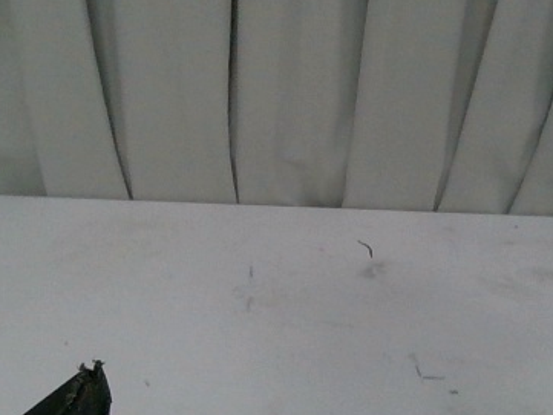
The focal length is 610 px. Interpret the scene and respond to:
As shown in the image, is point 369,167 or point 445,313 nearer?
point 445,313

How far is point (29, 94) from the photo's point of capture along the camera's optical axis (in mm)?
624

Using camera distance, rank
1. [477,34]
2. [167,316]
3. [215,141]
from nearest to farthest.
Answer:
[167,316]
[477,34]
[215,141]

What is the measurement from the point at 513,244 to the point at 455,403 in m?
0.264

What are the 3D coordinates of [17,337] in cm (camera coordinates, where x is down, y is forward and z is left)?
(10.7, 50.0, 21.3)

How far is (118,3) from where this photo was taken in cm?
57.5

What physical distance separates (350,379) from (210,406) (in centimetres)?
10.8

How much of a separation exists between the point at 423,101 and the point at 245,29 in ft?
0.618

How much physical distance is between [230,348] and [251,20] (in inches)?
11.87

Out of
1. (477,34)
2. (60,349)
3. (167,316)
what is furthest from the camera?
(477,34)

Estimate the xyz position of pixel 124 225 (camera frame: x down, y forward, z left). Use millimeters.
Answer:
(20, 662, 163)

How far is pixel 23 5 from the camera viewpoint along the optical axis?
0.573 m

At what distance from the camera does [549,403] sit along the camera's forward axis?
1.451 feet

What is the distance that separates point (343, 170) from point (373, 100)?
95 millimetres

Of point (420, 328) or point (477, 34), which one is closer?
point (420, 328)

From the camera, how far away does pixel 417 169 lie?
666mm

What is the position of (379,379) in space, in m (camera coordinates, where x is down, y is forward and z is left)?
(0.132, 0.462, -0.079)

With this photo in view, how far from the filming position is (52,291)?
0.558 metres

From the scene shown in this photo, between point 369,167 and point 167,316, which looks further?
point 369,167

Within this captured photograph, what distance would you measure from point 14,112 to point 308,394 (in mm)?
440

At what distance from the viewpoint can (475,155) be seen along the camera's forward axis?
2.141 ft

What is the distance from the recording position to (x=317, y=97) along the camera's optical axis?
2.052 feet

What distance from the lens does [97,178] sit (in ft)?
2.267
